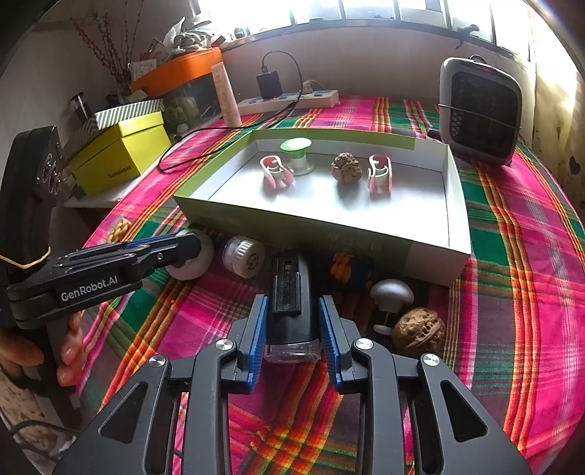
How far apart are the grey mushroom toy at (390, 292) and the green-topped mushroom toy at (297, 150) in real space, point to point? A rough figure will do. Tell me briefly.
=> 16 centimeters or so.
checking depth order, the grey mushroom toy at (390, 292) or the walnut at (346, 166) nearer the camera? Tell me briefly.
=> Pretty sure it's the grey mushroom toy.
camera to the green-topped mushroom toy at (297, 150) distance pls
A rough figure will do. Tell me briefly.
=> It's roughly 21 centimeters from the lens.
Next: the white ribbed cap at (244, 256) or point (131, 127), which is closer to the camera? Tell me briefly.
=> The nearer one is the white ribbed cap at (244, 256).
Let me know whether point (199, 341) is farther from the camera than 20 centimeters. Return a boolean.
=> False
Would you say the yellow box at (121, 154) sits under 10 centimeters away from the camera? Return a boolean.
=> False
From the camera, how far is point (351, 323)? A rough figure will do. Tell me briefly.
=> Close to 9 centimeters.
